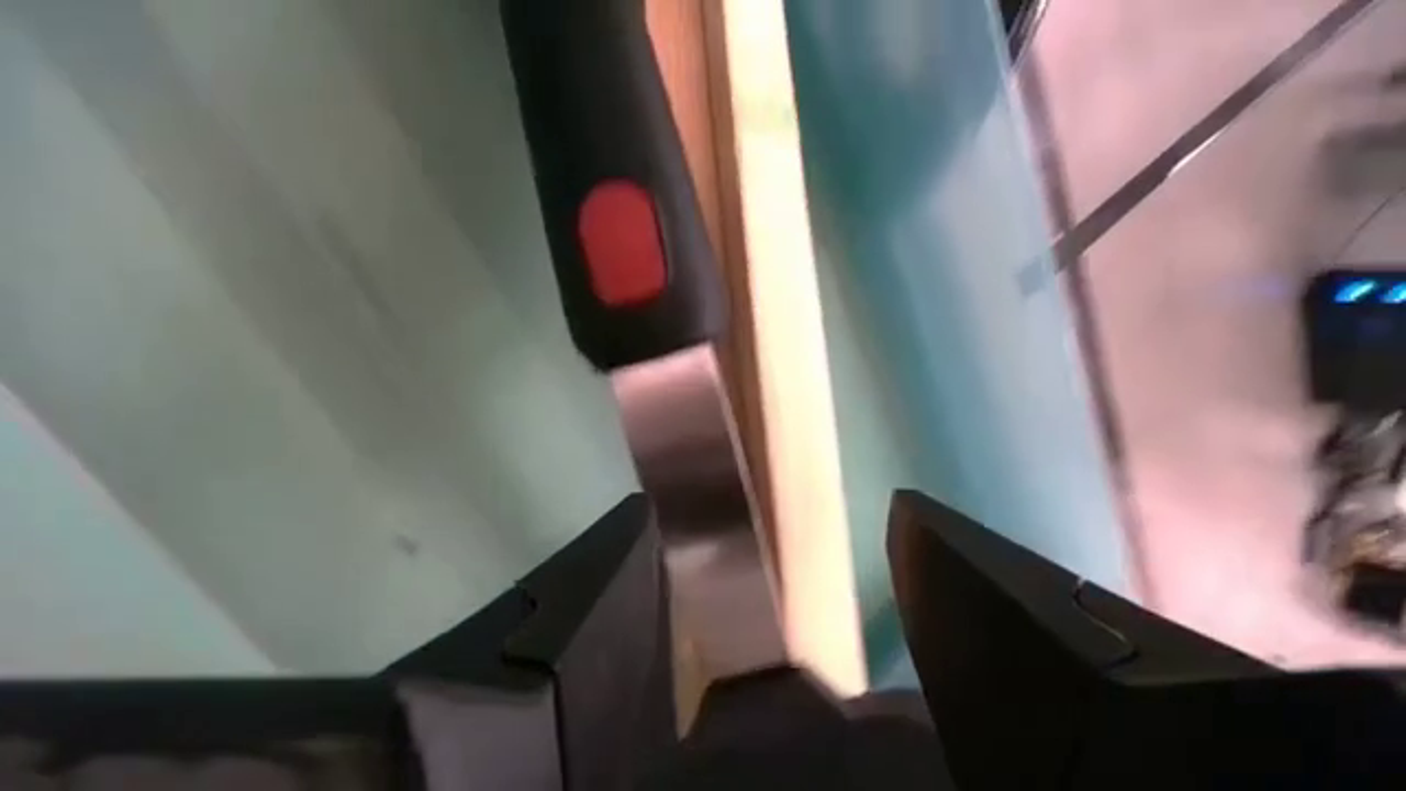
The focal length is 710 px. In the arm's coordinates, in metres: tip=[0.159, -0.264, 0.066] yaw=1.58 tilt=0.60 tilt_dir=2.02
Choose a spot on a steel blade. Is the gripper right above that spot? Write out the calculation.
Steel blade: pixel (668, 548)
Going straight down, the gripper lands at: (590, 434)
Error right in the image: about -0.017 m, ignoring height (the point only appears right of the landing spot because of the viewpoint)
Error up in the image: about -0.004 m
Image right, in the arm's axes = (cos(yaw), sin(yaw)) = (cos(1.58), sin(1.58)) = (-0.009, 1.000)
Image up, in the arm's axes = (-sin(yaw), cos(yaw)) = (-1.000, -0.009)
Move = error right * image right + error up * image up = -0.017 * (-0.009, 1.000) + (-0.004) * (-1.000, -0.009) = (0.004, -0.017) m
Target = tip + move = (0.159, -0.264) + (0.004, -0.017) = (0.163, -0.281) m
Distance to move = sqrt(0.004^2 + (-0.017)^2) = 0.017 m
Lined up (within 0.02 m)? 0.017 < 0.02, so yes
